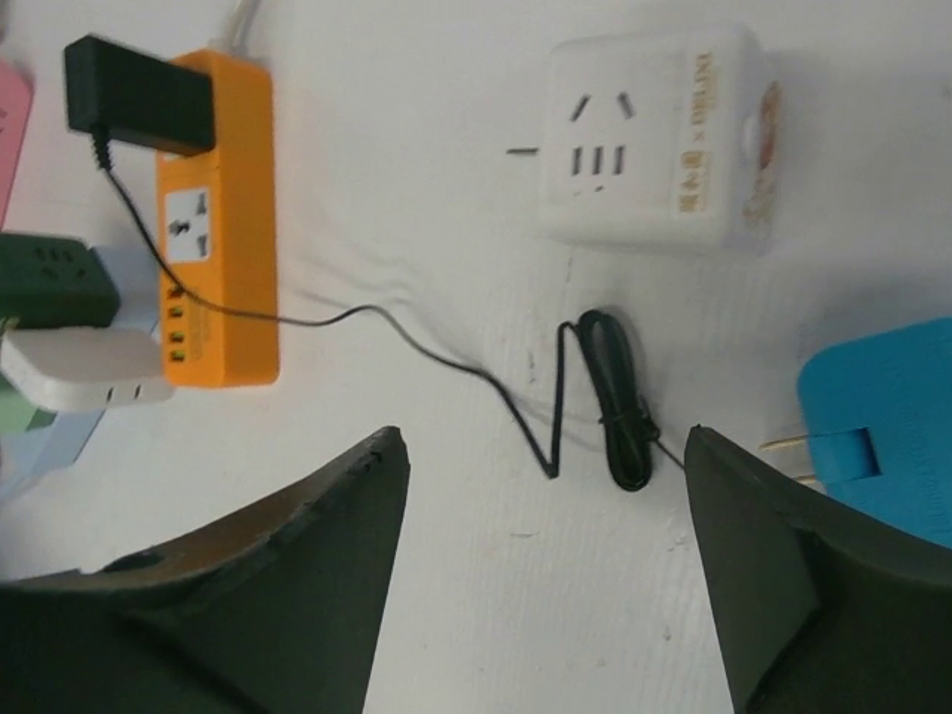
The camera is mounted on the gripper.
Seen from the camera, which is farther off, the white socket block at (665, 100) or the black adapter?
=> That would be the black adapter.
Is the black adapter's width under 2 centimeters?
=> Nope
